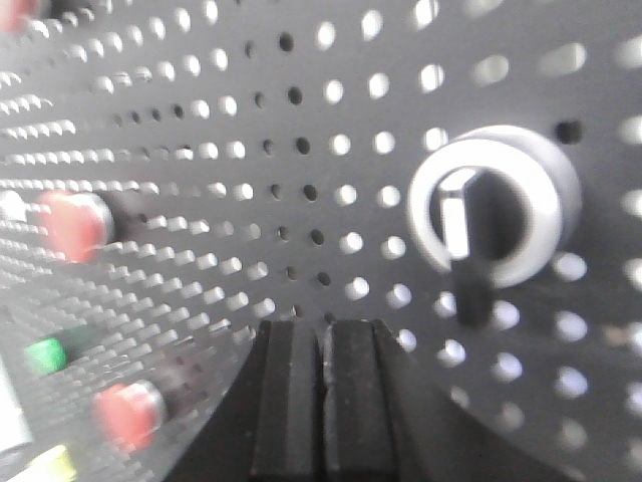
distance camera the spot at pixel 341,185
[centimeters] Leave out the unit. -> 17.2
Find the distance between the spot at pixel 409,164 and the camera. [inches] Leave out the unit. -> 6.1
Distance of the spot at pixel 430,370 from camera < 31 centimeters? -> Yes.
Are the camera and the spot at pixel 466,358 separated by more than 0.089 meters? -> Yes.
